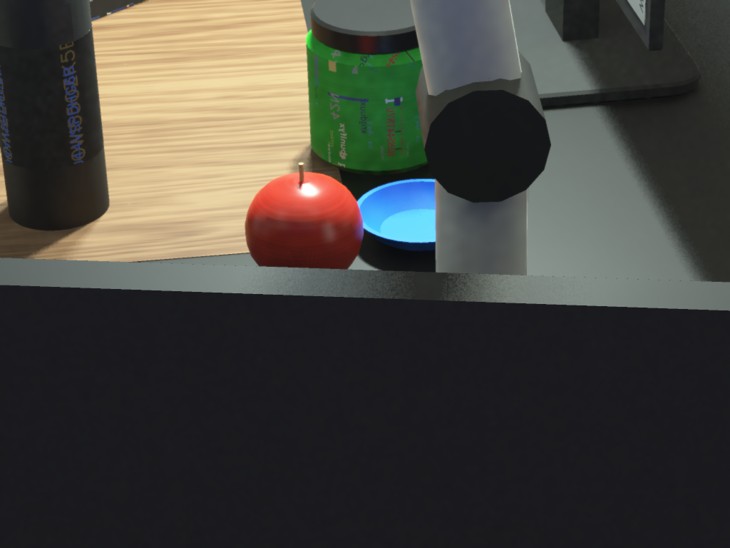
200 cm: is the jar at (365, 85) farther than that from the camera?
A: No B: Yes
A: No
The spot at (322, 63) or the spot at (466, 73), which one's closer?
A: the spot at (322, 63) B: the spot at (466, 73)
B: the spot at (466, 73)
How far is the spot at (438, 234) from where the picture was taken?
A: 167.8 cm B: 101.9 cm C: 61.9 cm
B: 101.9 cm
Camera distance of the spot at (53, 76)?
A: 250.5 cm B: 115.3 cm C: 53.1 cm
B: 115.3 cm
